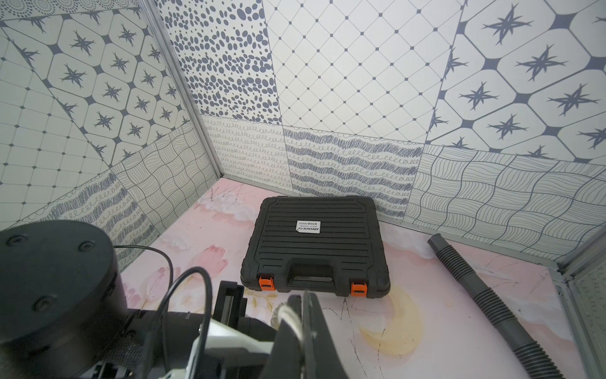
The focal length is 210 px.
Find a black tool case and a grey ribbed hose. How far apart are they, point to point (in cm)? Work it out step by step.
Black tool case: at (333, 259), depth ≈ 53.1 cm
Grey ribbed hose: at (529, 351), depth ≈ 39.7 cm
Difference across the image ≈ 36.6 cm
Depth difference = 53.1 − 39.7 = 13.4 cm
Straight-line distance = √(difference across the image² + depth difference²) = √(36.6² + 13.4²) = 39.0 cm
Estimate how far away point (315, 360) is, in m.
0.06
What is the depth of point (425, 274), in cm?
55.7
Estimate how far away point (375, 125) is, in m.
0.56
